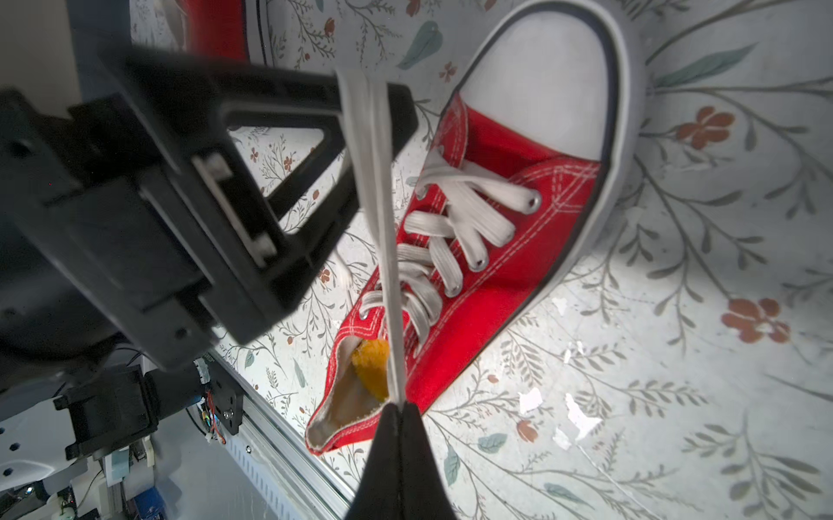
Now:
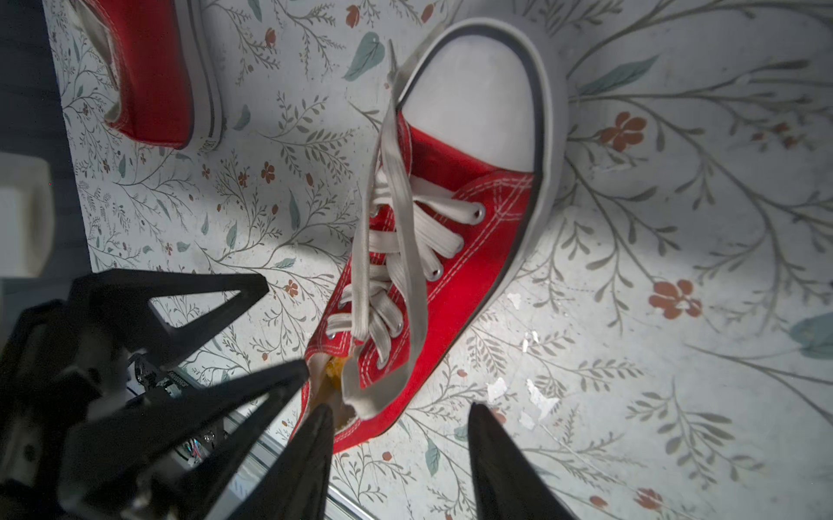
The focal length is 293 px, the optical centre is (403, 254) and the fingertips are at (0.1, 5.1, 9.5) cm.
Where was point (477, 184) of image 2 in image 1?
[535, 169]
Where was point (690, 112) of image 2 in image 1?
[791, 108]
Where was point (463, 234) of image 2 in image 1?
[515, 222]
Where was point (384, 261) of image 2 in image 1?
[427, 244]
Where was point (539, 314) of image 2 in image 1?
[587, 323]
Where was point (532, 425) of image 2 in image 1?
[568, 445]
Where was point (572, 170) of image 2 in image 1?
[640, 167]
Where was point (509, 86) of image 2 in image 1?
[584, 65]
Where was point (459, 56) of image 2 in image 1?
[529, 34]
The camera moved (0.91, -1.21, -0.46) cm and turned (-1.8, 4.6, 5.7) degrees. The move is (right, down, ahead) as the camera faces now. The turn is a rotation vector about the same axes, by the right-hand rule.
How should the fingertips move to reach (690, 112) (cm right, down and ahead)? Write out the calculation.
Same point in image 1: (791, 108)
Lens distortion: small
Corrected for the turn = (791, 108) rotated by (1.8, -4.6, -5.7) degrees = (723, 76)
Shift in y = 76 - 112 = -36 px
Pixels from centre = 76 - 254 = -178 px
Depth = (focal length * move down - pixels from centre * move ahead) / shift = (293 * (-1.21) - (-178) * (-0.46)) / (-36) = (-354.53 - 81.88) / (-36) = -436.41 / (-36) = 12.1 cm
Right of the camera ≈ 11.9 cm
Down from the camera ≈ -5.5 cm
Offset = (right, down, depth) - fingertips = (11.9, -5.5, 12.1) - (0.1, 5.1, 9.5) = (11.8, -10.6, 2.6) cm
Between the fingers? no
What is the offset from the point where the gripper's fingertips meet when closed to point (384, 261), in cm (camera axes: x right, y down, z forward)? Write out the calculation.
Same point in image 1: (427, 244)
Lens distortion: small
Corrected for the turn = (427, 244) rotated by (1.8, -4.6, -5.7) degrees = (402, 234)
Shift in y = 234 - 261 = -27 px
Pixels from centre = 234 - 254 = -20 px
Depth = (focal length * move down - pixels from centre * move ahead) / shift = (293 * (-1.21) - (-20) * (-0.46)) / (-27) = (-354.53 - 9.2) / (-27) = -363.73 / (-27) = 13.5 cm
Right of the camera = (x - centre x) * depth / focal length = (384 - 403) * 13.5 / 293 = -0.9 cm
Down from the camera = (y - centre y) * depth / focal length = (261 - 254) * 13.5 / 293 = 0.3 cm
Offset = (right, down, depth) - fingertips = (-0.9, 0.3, 13.5) - (0.1, 5.1, 9.5) = (-1.0, -4.8, 4.0) cm
Between the fingers? no
